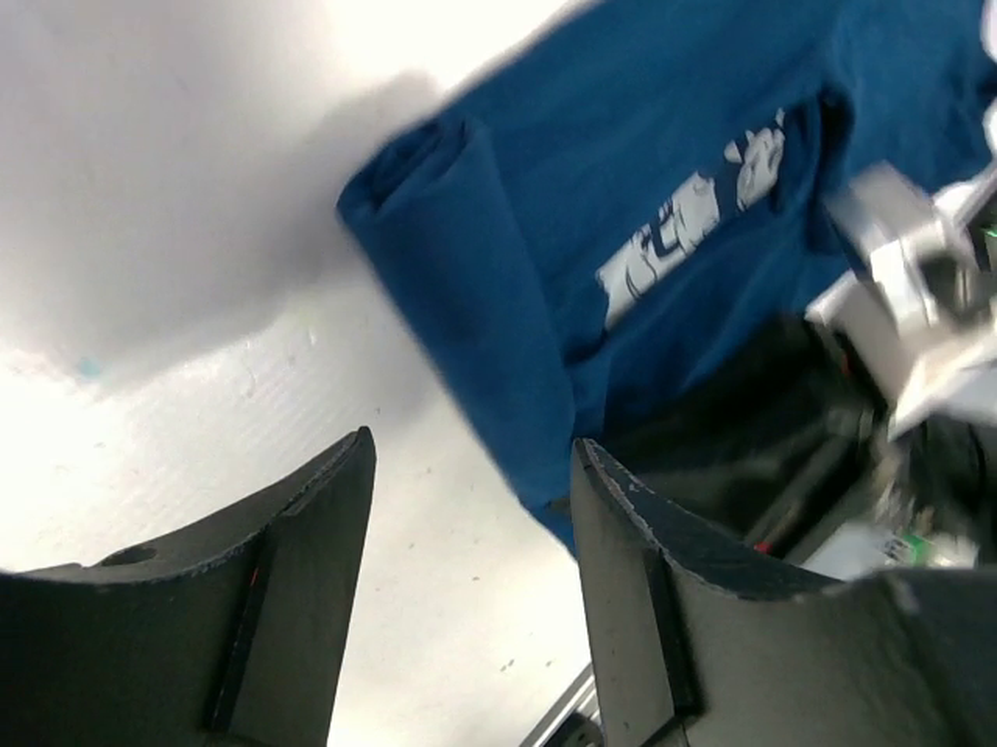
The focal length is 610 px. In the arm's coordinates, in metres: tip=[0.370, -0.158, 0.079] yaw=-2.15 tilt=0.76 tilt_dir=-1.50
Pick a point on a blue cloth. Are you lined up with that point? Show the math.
Blue cloth: at (600, 218)
Going straight down, the gripper lands at: (353, 357)
Gap right in the picture ~ 0.100 m
Gap up in the picture ~ 0.035 m
Picture right, in the arm's axes = (cos(yaw), sin(yaw)) = (cos(-2.15), sin(-2.15)) = (-0.547, -0.837)
Picture up, in the arm's axes = (-sin(yaw), cos(yaw)) = (0.837, -0.547)
Move = gap right * picture right + gap up * picture up = 0.100 * (-0.547, -0.837) + 0.035 * (0.837, -0.547) = (-0.025, -0.103) m
Target = tip + move = (0.370, -0.158) + (-0.025, -0.103) = (0.345, -0.261) m
Length of the move = sqrt((-0.025)**2 + (-0.103)**2) = 0.106 m
Lined up (within 0.02 m)? 0.106 >= 0.02, so no
